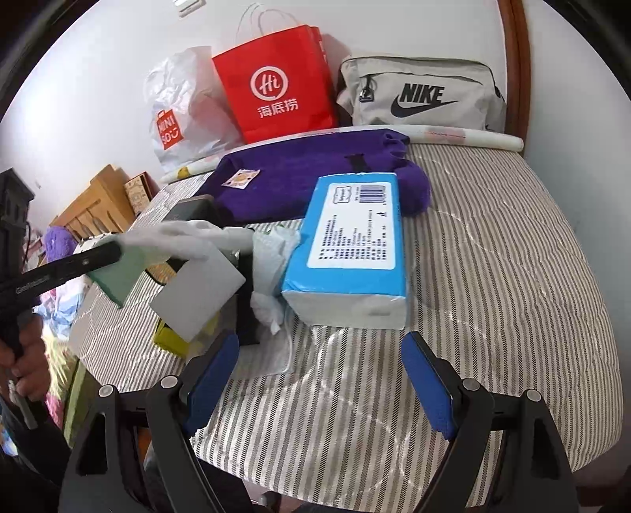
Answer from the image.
### Calculate the distance from the striped mattress @ <493, 257> to the blue tissue pack @ <351, 245>.
16.8 cm.

### quick q: the blue tissue pack @ <351, 245> under 40 cm from the cam?
Yep.

### Say whether pixel <363, 223> is located less than 30 cm from the camera that shot this.
Yep.

### Give me the range from the camera to pixel <190, 346>.
22.3 cm.

